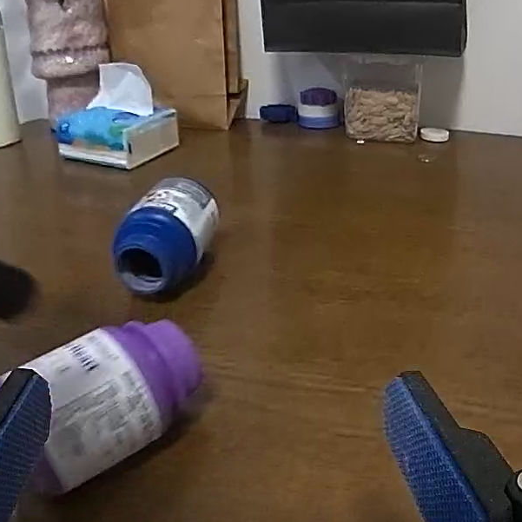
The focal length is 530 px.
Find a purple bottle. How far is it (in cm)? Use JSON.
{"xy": [121, 384], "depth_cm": 22.7}
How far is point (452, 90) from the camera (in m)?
0.694
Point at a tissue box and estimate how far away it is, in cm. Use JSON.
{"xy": [149, 137], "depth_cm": 65.5}
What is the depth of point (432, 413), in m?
0.093
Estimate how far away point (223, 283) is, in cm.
39.8
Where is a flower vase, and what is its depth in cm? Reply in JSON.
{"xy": [68, 31], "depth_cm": 75.5}
